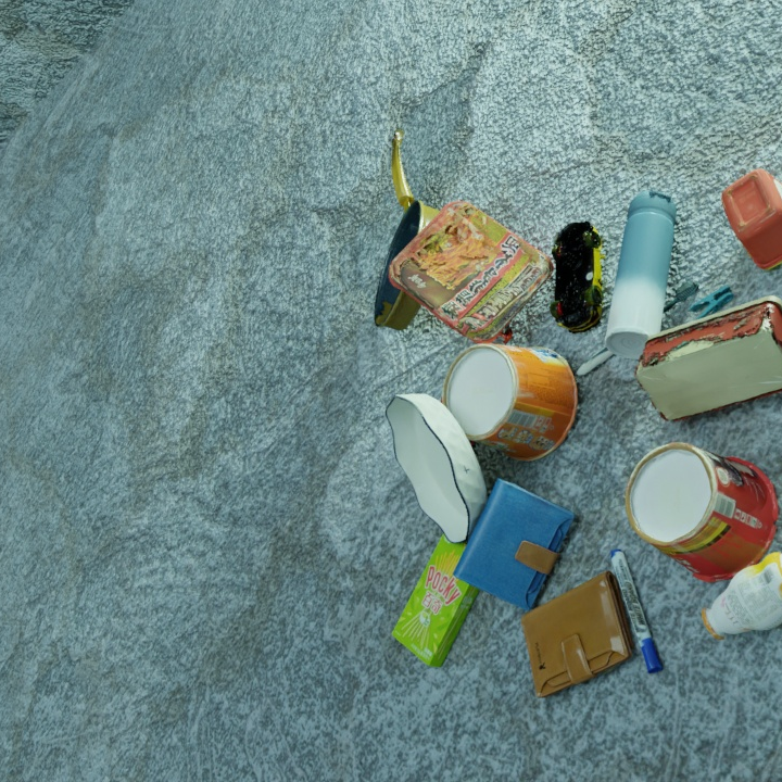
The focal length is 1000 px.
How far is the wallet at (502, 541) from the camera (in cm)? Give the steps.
Edges: (538, 496), (490, 594)
Real span across the line of sight ≈ 13.1 cm
Span in the image = √((538 - 490)² + (594 - 496)²) = 109 px
Depth = focal length × real span / span in the image = 1000 × 13.1 / 109 = 120.2 cm
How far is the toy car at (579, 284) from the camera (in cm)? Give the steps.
Edges: (578, 221), (575, 333)
Real span across the line of sight ≈ 14.7 cm
Span in the image = √((578 - 575)² + (333 - 221)²) = 112 px
Depth = focal length × real span / span in the image = 1000 × 14.7 / 112 = 131.2 cm
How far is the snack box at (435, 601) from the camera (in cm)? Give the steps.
Edges: (464, 544), (410, 651)
Real span across the line of sight ≈ 15.5 cm
Span in the image = √((464 - 410)² + (651 - 544)²) = 120 px
Depth = focal length × real span / span in the image = 1000 × 15.5 / 120 = 129.2 cm
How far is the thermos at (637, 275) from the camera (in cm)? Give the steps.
Edges: (657, 193), (628, 359)
Real span across the line of sight ≈ 20.5 cm
Span in the image = √((657 - 628)² + (359 - 193)²) = 169 px
Depth = focal length × real span / span in the image = 1000 × 20.5 / 169 = 121.3 cm
